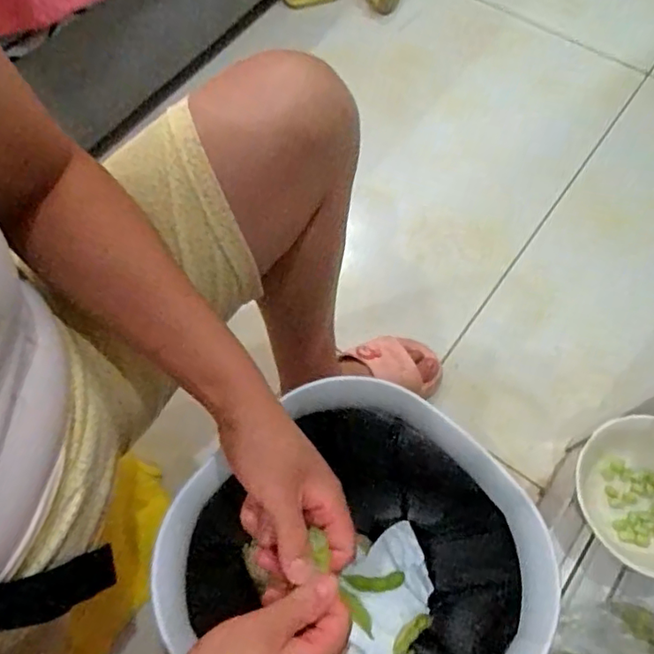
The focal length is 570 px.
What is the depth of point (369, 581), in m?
0.55
